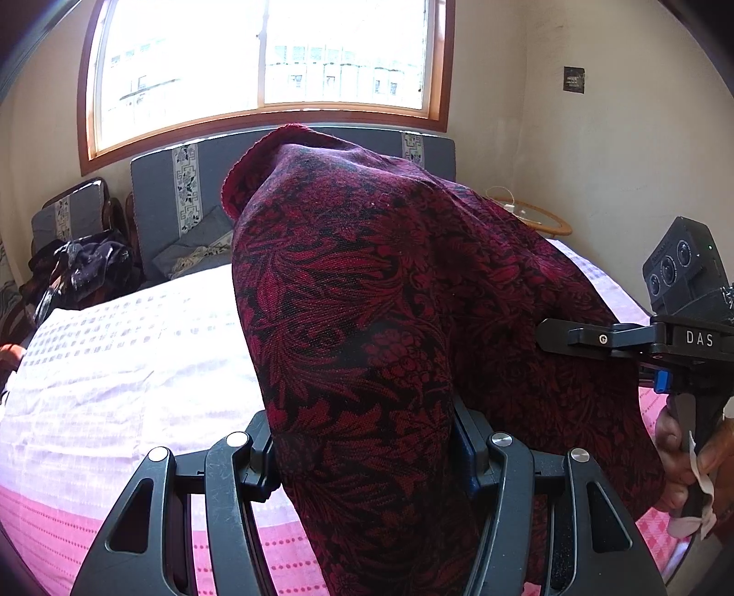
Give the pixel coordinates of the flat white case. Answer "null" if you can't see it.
null
